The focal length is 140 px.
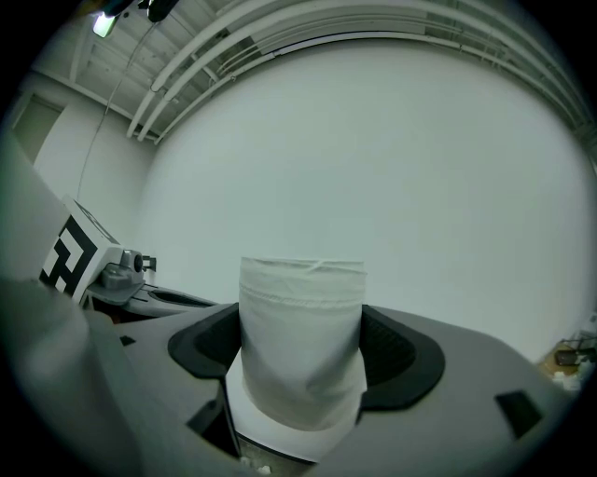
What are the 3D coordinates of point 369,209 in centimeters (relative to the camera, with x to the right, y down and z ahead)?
(17.5, -6.9, 32.7)

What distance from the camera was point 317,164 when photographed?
391mm

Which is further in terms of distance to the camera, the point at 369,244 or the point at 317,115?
the point at 317,115

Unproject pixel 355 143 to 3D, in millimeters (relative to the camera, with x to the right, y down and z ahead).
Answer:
(167, -281, 359)

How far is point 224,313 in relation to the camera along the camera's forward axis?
63 millimetres

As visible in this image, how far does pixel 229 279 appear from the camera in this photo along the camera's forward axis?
0.45m

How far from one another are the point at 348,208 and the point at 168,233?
975 mm

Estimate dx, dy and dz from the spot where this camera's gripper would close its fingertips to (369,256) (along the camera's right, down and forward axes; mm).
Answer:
(174, -6, 207)

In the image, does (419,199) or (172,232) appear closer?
(419,199)

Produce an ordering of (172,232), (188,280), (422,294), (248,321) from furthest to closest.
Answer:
(172,232) > (188,280) > (422,294) > (248,321)

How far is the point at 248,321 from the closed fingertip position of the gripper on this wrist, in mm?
46

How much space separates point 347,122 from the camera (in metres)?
0.38

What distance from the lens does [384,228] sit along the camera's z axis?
12.17 inches

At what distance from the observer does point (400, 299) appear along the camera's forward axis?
27.3 cm

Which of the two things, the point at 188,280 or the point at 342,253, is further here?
the point at 188,280

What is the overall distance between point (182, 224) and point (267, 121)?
65.0cm

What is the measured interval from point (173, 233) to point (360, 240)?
0.93m

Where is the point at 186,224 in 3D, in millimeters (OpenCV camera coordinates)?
(-570, -64, 594)

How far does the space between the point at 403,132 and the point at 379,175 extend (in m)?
0.19

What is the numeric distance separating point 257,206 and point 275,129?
331 mm

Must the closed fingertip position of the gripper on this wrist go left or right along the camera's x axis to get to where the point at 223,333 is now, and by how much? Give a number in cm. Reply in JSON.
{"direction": "left", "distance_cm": 3.0}

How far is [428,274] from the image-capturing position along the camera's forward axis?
0.845 feet

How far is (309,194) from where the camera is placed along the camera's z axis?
0.39 meters

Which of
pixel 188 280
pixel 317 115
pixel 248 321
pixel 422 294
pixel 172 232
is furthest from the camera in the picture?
pixel 172 232

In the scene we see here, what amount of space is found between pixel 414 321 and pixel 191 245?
2.439 ft

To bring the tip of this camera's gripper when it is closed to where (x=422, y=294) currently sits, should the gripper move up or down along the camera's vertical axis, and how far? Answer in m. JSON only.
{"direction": "down", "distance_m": 0.084}

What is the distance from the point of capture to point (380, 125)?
33.8cm
